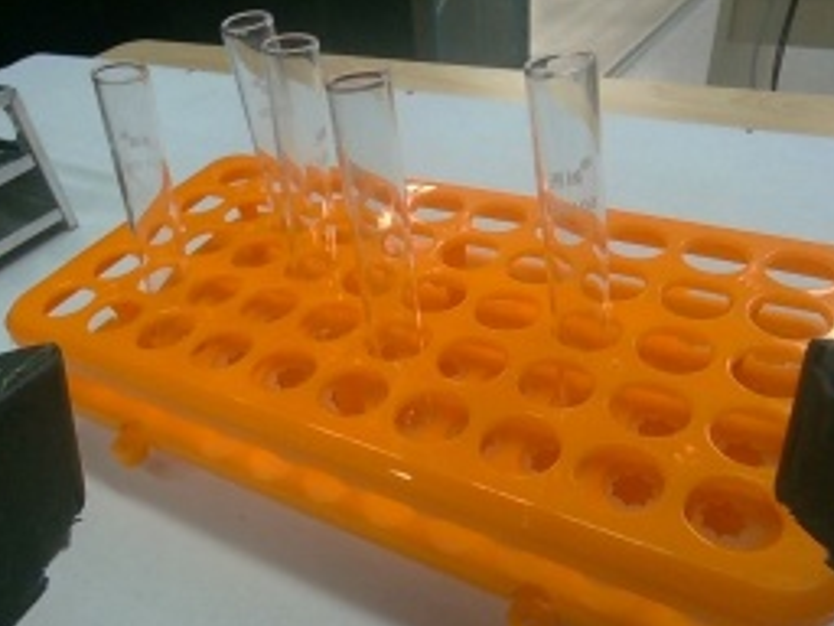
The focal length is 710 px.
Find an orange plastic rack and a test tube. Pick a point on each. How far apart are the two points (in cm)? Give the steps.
Orange plastic rack: at (558, 467), depth: about 15.3 cm
Test tube: at (561, 73), depth: about 14.5 cm
Gap in the image plane: about 8.2 cm
Depth gap = 15.3 - 14.5 = 0.8 cm
Straight-line distance = sqrt(gap in the image plane^2 + depth gap^2) = sqrt(8.2^2 + 0.8^2) = 8.2 cm
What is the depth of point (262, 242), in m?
0.242
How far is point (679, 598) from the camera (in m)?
0.136
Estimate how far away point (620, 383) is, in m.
0.170
